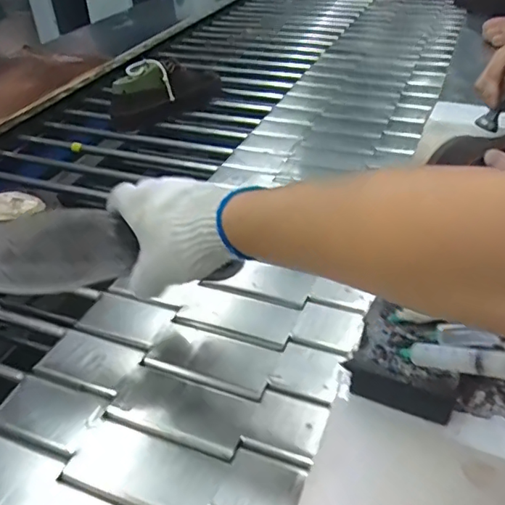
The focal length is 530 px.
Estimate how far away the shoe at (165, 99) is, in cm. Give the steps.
Edge pixels: (110, 115), (220, 78)
Actual size across the view ≈ 22.1 cm
Apparent size = √((220 − 110)² + (115 − 78)²) = 116 px
Depth = focal length × actual size / apparent size = 530 × 22.1 / 116 = 101.0 cm
